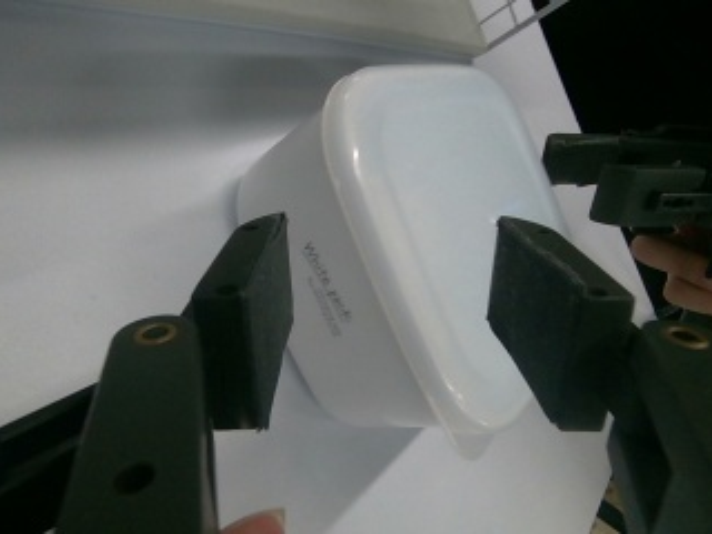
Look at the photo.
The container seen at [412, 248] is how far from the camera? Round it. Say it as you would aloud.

thirteen centimetres

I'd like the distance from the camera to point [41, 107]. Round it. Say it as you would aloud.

fourteen centimetres

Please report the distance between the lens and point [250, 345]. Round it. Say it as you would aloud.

eight centimetres

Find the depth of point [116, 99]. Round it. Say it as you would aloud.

fifteen centimetres

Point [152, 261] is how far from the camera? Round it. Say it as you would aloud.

fifteen centimetres

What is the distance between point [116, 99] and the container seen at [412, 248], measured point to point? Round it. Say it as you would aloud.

ten centimetres

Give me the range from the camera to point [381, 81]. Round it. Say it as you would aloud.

fourteen centimetres

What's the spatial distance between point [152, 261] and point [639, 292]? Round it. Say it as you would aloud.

forty-nine centimetres

